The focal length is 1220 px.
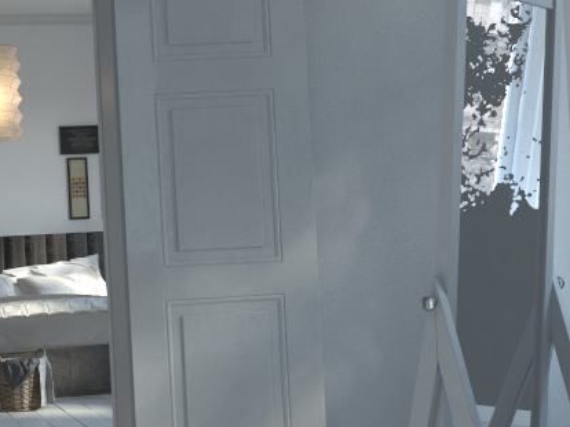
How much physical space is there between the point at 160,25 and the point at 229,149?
0.49 m

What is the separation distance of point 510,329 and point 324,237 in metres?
1.99

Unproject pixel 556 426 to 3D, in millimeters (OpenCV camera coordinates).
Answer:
(1030, 815, 4841)

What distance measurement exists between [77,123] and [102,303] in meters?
2.54

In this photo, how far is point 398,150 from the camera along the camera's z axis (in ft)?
15.2

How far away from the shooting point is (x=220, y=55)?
168 inches

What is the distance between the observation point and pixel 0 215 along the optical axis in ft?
31.5

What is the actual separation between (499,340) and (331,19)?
227cm

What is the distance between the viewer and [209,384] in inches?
167

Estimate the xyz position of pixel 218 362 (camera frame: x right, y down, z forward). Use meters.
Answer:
(-0.23, 0.52, 4.25)

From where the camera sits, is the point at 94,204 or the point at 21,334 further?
the point at 94,204

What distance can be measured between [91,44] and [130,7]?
5.83m

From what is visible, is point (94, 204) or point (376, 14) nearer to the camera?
point (376, 14)

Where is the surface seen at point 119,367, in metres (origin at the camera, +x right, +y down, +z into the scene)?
(-0.60, 0.56, 4.40)

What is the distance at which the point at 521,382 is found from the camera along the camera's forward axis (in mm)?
2629

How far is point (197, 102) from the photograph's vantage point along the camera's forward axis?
426 cm

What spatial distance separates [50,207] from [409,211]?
562 cm

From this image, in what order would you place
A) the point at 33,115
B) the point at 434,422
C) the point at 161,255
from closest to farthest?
1. the point at 434,422
2. the point at 161,255
3. the point at 33,115

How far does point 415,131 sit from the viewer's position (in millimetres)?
4668

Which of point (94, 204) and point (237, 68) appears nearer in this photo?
point (237, 68)

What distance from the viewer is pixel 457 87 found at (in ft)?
7.56

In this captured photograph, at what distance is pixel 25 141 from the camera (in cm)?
969

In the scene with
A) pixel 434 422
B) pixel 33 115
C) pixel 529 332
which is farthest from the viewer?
pixel 33 115
